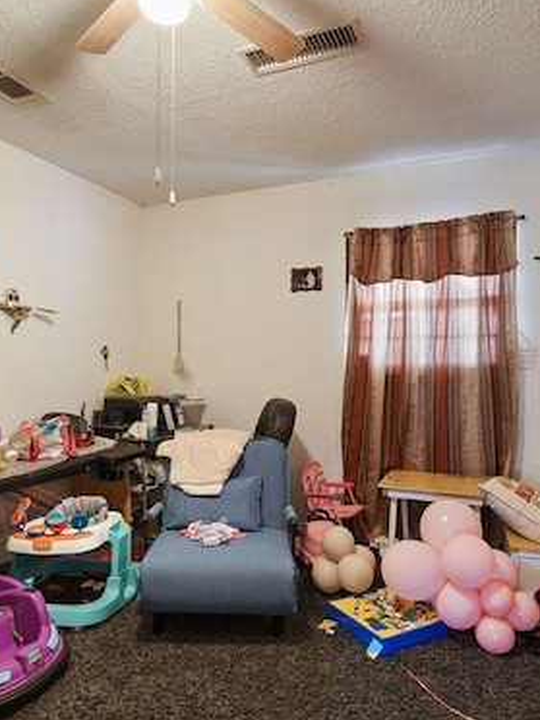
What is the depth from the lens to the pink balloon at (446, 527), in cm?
262.7
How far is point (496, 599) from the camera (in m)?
2.33
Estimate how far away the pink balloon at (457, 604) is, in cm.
233.8
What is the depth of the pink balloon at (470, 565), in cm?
233.0
